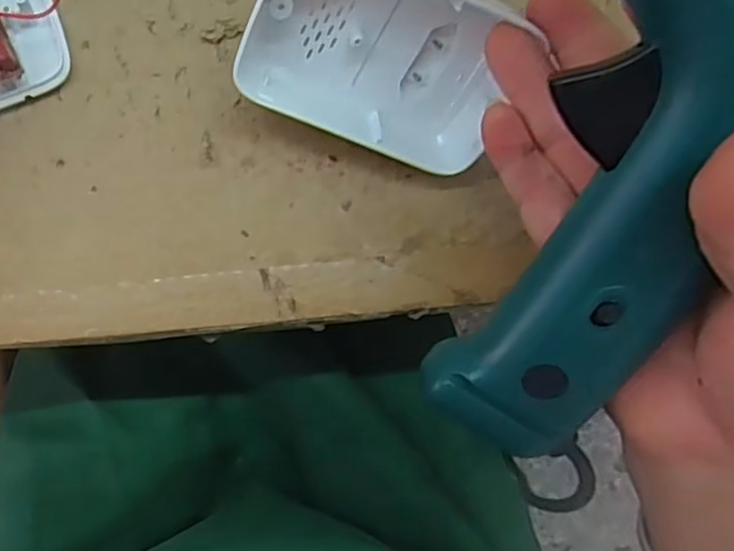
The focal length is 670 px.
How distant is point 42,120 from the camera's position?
243mm

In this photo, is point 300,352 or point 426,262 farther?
point 300,352

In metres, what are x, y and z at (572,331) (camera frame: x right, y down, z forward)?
(0.054, 0.016, 0.206)

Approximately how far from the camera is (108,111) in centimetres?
25.1

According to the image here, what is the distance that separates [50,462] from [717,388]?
340 mm

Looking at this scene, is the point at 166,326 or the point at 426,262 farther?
the point at 426,262

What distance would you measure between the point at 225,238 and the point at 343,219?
48mm

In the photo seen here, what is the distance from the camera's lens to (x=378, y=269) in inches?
10.74

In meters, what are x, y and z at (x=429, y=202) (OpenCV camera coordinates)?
(0.022, -0.029, 0.281)

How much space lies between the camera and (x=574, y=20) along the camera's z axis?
23.5cm

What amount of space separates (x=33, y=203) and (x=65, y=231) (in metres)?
0.017

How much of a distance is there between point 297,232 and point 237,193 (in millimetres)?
28

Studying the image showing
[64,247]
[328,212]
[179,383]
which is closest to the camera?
[64,247]

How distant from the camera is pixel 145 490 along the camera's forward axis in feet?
1.270

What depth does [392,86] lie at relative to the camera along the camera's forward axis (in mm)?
266

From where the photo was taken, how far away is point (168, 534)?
390 mm

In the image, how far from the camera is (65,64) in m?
0.242

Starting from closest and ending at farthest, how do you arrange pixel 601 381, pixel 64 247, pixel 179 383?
pixel 601 381, pixel 64 247, pixel 179 383

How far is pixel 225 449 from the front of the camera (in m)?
0.431

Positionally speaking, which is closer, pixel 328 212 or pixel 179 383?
pixel 328 212

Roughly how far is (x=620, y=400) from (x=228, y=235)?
0.472 ft

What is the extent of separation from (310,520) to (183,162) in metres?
0.255

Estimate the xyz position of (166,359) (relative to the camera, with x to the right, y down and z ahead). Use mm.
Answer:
(-129, 55, 414)
